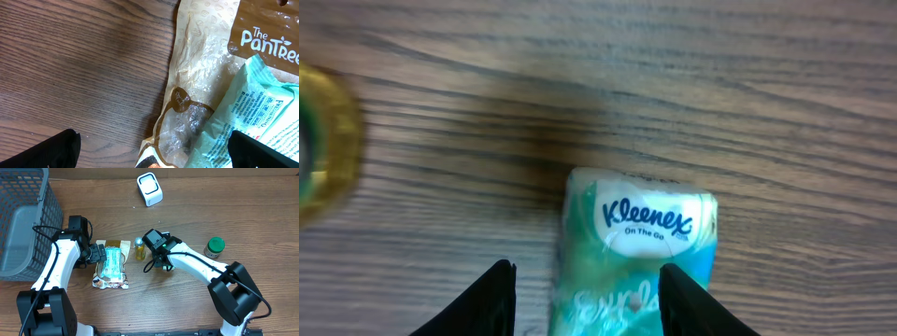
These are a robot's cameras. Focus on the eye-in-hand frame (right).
What two moves in the plane perpendicular to the gripper's axis would put the TCP in line with the Kleenex pack at [640, 224] (m)? Return JSON. Use signs: + is left and up.
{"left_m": -0.015, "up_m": 0.011}

How far away along the pointing direction is the Kleenex pack at [640, 224] from the gripper fingertips (m)? Return JSON.
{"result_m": 0.013}

